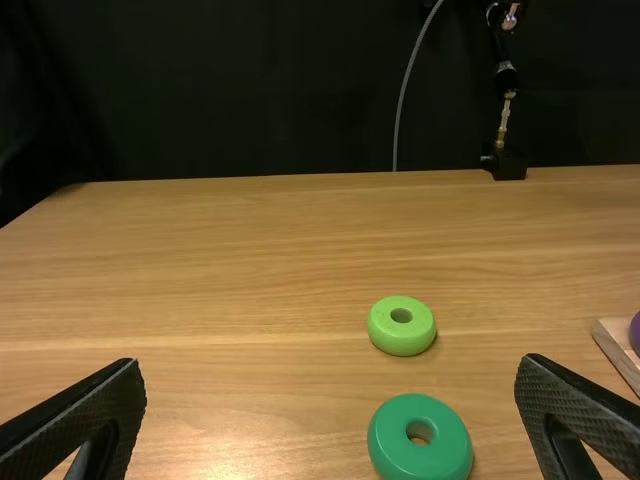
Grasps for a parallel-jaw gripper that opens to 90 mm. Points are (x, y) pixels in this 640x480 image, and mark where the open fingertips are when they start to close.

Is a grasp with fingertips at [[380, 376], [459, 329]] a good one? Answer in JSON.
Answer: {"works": false, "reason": "slips"}

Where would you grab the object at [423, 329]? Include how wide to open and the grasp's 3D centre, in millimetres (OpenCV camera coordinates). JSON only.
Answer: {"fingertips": [[355, 325], [448, 337]], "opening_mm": 72, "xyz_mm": [60, 73, 305]}

